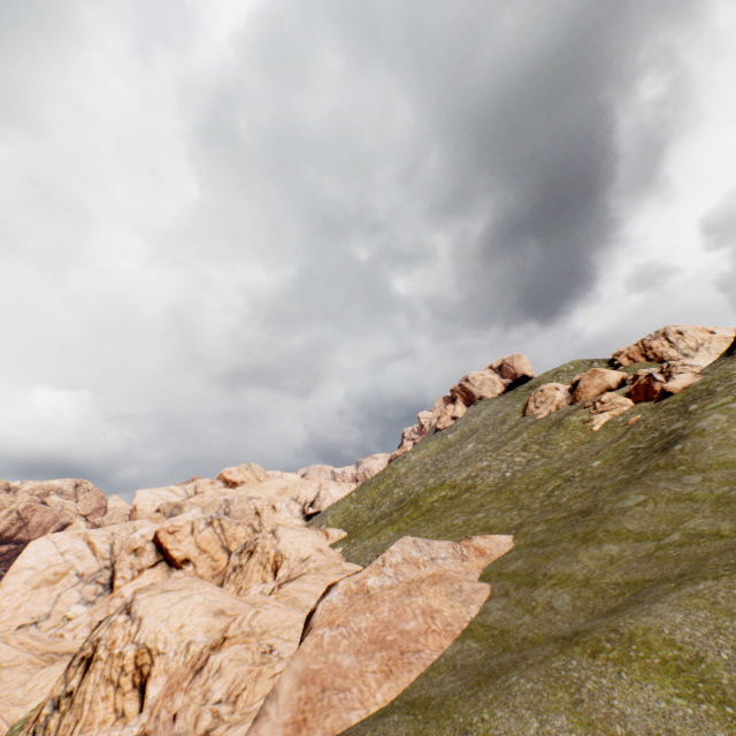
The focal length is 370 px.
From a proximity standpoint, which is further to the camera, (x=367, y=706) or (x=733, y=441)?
(x=733, y=441)

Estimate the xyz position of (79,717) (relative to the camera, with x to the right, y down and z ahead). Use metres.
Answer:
(-14.09, 17.07, 18.00)

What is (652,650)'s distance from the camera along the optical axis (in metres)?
5.54

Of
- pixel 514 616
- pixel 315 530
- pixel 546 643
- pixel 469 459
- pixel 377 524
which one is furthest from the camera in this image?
pixel 469 459

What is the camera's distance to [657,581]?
28.3 feet

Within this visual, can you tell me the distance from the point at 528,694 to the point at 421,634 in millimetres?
6207

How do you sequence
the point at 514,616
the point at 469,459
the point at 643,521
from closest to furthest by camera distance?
1. the point at 514,616
2. the point at 643,521
3. the point at 469,459

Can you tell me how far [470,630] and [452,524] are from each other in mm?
21125

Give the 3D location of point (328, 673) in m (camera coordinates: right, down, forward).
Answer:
(-0.99, 7.60, 9.16)

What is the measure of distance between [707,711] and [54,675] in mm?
37080

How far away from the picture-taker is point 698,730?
4316 mm

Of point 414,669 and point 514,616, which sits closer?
point 414,669

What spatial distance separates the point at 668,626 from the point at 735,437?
51.5ft

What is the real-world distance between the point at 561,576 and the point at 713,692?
296 inches

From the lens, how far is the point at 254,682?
475 inches

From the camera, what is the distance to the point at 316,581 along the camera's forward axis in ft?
70.1

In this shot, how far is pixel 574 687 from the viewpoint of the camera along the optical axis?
5.35 metres

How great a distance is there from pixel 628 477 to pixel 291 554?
27691mm

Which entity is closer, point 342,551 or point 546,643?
point 546,643

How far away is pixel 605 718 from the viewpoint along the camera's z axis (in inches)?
188

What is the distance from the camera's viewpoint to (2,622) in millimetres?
60844

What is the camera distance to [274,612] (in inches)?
678

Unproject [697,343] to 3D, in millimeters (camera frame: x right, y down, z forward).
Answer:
(64798, -4863, 72375)
